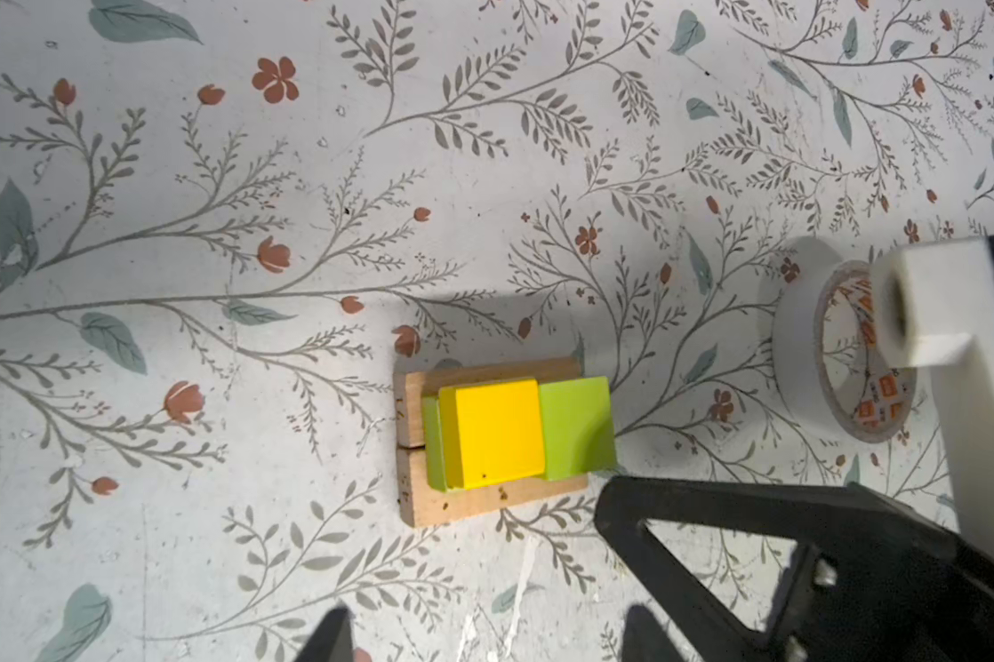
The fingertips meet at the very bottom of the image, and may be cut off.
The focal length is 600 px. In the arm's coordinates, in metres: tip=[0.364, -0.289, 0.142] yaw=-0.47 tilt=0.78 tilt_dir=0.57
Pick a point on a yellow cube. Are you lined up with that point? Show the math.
Yellow cube: pixel (499, 434)
Going straight down, the gripper lands at: (313, 527)
Gap right in the image ~ 0.048 m
Gap up in the image ~ 0.029 m
Image right, in the arm's axes = (cos(yaw), sin(yaw)) = (cos(-0.47), sin(-0.47)) = (0.892, -0.453)
Image up, in the arm's axes = (-sin(yaw), cos(yaw)) = (0.453, 0.892)
Move = gap right * image right + gap up * image up = 0.048 * (0.892, -0.453) + 0.029 * (0.453, 0.892) = (0.056, 0.004) m
Goal = tip + move = (0.364, -0.289) + (0.056, 0.004) = (0.420, -0.285) m
Length of the move = sqrt(0.056**2 + 0.004**2) = 0.056 m
Lined up (within 0.02 m)? 0.056 >= 0.02, so no
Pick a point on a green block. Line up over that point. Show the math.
Green block: pixel (574, 426)
Going straight down, the gripper lands at: (313, 527)
Gap right in the image ~ 0.077 m
Gap up in the image ~ 0.031 m
Image right, in the arm's axes = (cos(yaw), sin(yaw)) = (cos(-0.47), sin(-0.47)) = (0.892, -0.453)
Image up, in the arm's axes = (-sin(yaw), cos(yaw)) = (0.453, 0.892)
Move = gap right * image right + gap up * image up = 0.077 * (0.892, -0.453) + 0.031 * (0.453, 0.892) = (0.083, -0.007) m
Goal = tip + move = (0.364, -0.289) + (0.083, -0.007) = (0.447, -0.296) m
Length of the move = sqrt(0.083**2 + (-0.007)**2) = 0.083 m
Lined up before the move (within 0.02 m)? 0.083 >= 0.02, so no
